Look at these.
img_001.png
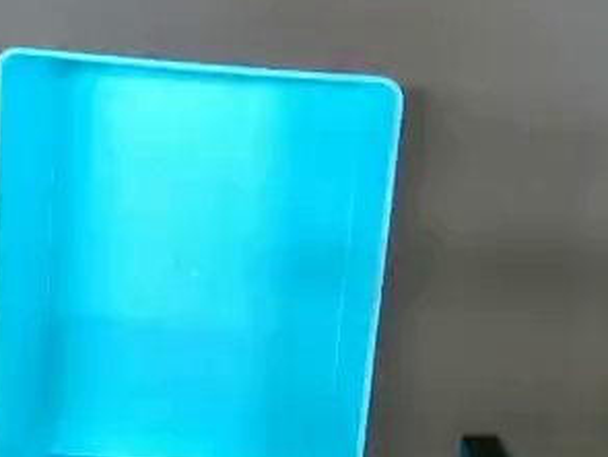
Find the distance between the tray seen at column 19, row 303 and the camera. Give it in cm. 53
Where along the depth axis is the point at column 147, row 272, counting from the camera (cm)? 60
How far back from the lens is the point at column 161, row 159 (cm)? 58
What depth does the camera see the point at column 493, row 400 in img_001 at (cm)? 63
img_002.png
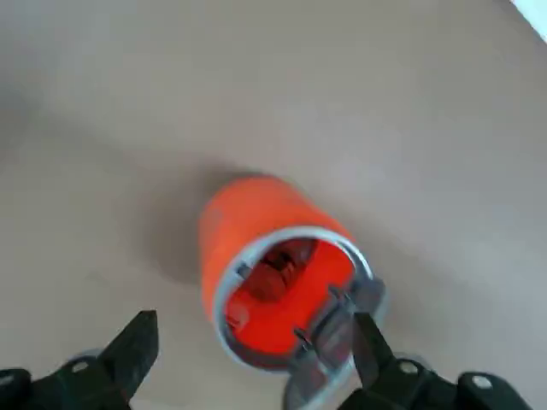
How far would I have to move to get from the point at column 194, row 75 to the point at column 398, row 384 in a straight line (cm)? 44
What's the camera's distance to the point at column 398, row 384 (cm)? 9
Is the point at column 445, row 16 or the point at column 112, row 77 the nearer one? point at column 112, row 77
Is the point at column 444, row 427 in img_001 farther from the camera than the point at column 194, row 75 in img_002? Yes.
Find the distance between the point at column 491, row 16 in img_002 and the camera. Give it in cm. 51
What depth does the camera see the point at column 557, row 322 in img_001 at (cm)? 62
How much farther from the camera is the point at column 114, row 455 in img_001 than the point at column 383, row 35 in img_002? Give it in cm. 15
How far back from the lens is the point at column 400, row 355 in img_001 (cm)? 62
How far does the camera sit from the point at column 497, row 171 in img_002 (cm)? 59
